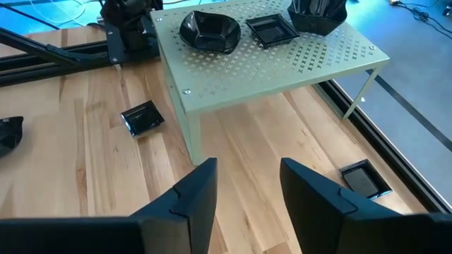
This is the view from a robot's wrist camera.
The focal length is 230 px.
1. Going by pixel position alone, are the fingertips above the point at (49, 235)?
Yes.
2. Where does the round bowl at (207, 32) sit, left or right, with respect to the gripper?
Left.
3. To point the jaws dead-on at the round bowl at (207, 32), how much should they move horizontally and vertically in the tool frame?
Left 43 mm and up 68 mm.
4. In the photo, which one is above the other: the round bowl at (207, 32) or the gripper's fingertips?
The round bowl at (207, 32).
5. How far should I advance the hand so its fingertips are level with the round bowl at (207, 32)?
248 mm.
